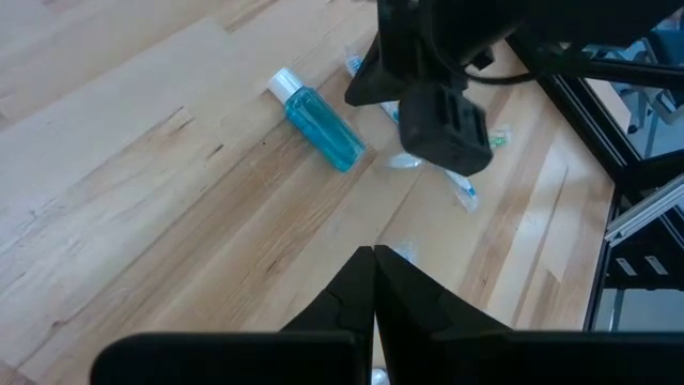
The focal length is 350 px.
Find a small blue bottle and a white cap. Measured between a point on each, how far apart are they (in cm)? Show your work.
Small blue bottle: at (310, 112), depth ~ 26.9 cm
White cap: at (285, 85), depth ~ 26.5 cm
Difference in the image plane ~ 2.8 cm
Depth difference = 26.9 - 26.5 = 0.4 cm
Distance = sqrt(difference in the image plane**2 + depth difference**2) = sqrt(2.8**2 + 0.4**2) = 2.8 cm
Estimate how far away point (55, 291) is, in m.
0.183
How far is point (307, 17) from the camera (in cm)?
31.2
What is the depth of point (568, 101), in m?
0.479
